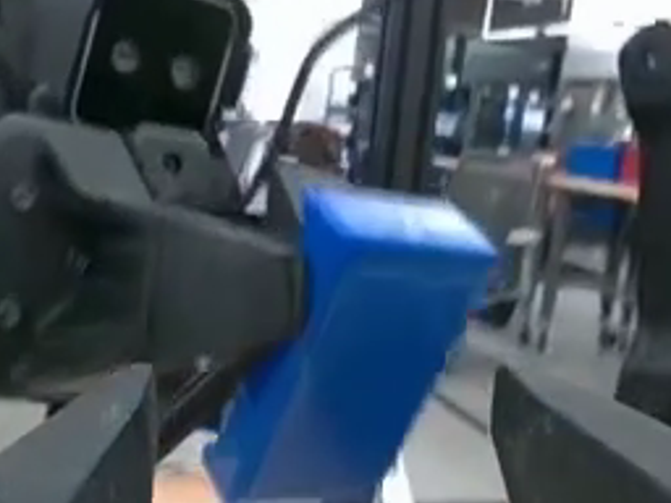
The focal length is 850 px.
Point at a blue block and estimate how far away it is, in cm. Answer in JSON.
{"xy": [402, 260], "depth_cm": 14.0}
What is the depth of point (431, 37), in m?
0.531
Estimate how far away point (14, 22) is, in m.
0.261
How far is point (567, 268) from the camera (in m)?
4.487
